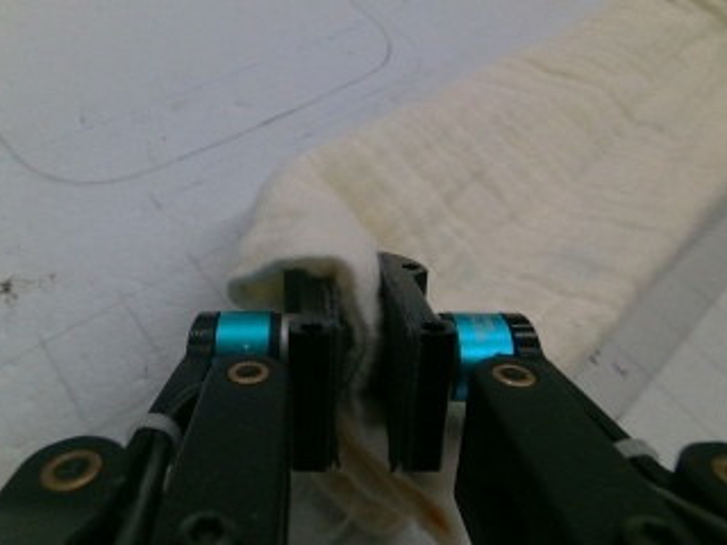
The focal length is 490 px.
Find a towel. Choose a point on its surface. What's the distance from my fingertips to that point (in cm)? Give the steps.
Where the fingertips would meet: pixel (344, 305), depth ≈ 11.4 cm
Towel: pixel (541, 180), depth ≈ 15.0 cm
Forward = object depth - fingertip depth = 15.0 - 11.4 = 3.6 cm
Right of the fingertips ≈ 6.4 cm
Down from the fingertips ≈ -3.6 cm
Straight-line distance = √(forward² + right² + down²) = √(3.6² + 6.4² + (-3.6)²) = 8.2 cm
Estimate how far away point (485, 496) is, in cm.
6.8
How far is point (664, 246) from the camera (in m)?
0.147
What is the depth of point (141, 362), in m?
0.112
